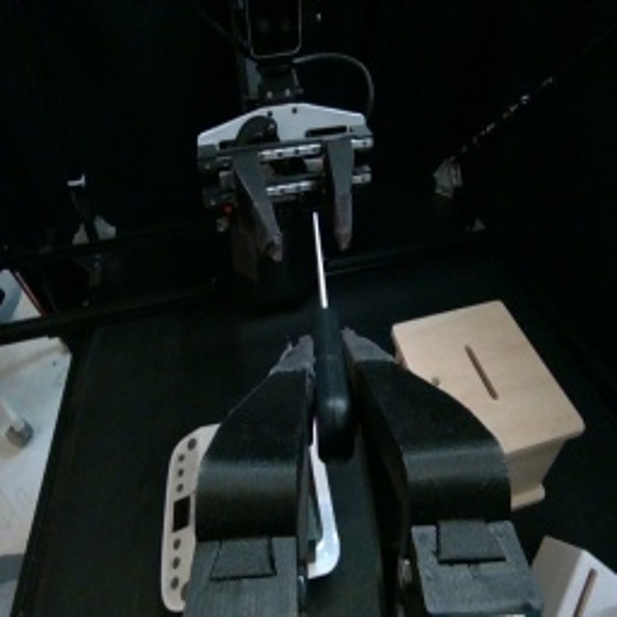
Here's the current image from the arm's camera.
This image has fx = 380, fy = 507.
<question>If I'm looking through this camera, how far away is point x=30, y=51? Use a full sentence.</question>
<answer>Point x=30, y=51 is at a depth of 54.4 cm.</answer>
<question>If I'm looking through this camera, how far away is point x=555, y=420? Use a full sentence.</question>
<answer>Point x=555, y=420 is at a depth of 38.2 cm.</answer>
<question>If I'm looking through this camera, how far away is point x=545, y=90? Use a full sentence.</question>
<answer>Point x=545, y=90 is at a depth of 59.6 cm.</answer>
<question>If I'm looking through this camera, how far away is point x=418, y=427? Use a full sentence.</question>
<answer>Point x=418, y=427 is at a depth of 8.2 cm.</answer>
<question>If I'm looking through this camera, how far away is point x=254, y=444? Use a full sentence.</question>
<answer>Point x=254, y=444 is at a depth of 8.0 cm.</answer>
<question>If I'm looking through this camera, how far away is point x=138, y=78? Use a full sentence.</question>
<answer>Point x=138, y=78 is at a depth of 61.6 cm.</answer>
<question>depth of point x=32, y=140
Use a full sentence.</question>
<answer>Along the camera's viewing axis, point x=32, y=140 is 62.9 cm out.</answer>
